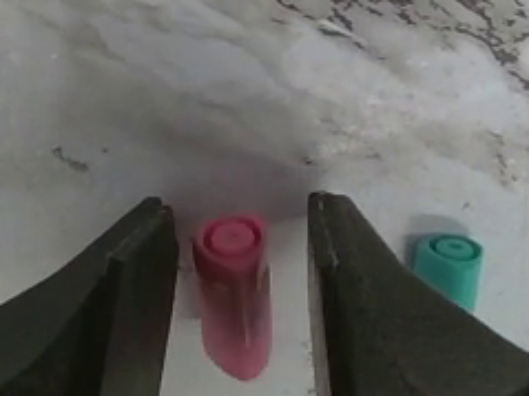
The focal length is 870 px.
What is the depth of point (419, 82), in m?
0.151
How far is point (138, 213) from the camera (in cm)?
12.9
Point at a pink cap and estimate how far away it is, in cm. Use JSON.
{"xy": [233, 290], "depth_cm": 13.9}
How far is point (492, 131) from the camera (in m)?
0.156
